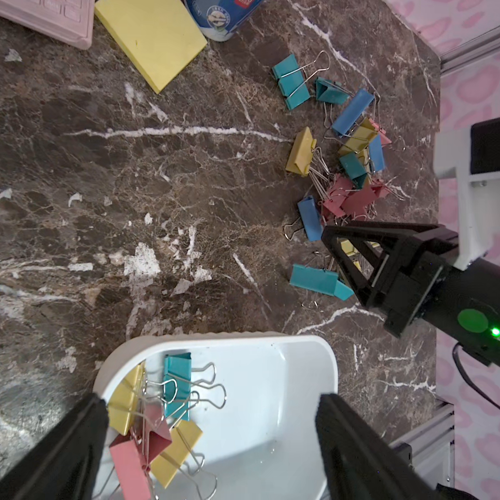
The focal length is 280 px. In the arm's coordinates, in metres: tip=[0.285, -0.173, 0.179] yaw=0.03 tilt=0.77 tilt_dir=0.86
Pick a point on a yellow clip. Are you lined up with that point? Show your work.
Yellow clip: at (300, 158)
Spot straight below the gripper: (102, 327)
Offset right in the image ≈ 0.216 m
Offset up in the image ≈ 0.169 m
Image right, in the arm's axes = (cos(yaw), sin(yaw)) = (cos(0.03), sin(0.03)) = (1.000, 0.030)
Image up, in the arm's axes = (-sin(yaw), cos(yaw)) = (-0.030, 1.000)
Move = offset right × image right + offset up × image up = 0.216 × (1.000, 0.030) + 0.169 × (-0.030, 1.000) = (0.211, 0.175) m
Target = tip + move = (0.285, -0.173) + (0.211, 0.175) = (0.496, 0.002) m
Distance to move = √(0.211² + 0.175²) = 0.274 m
Lined up (within 0.02 m)? 0.274 ≥ 0.02, so no
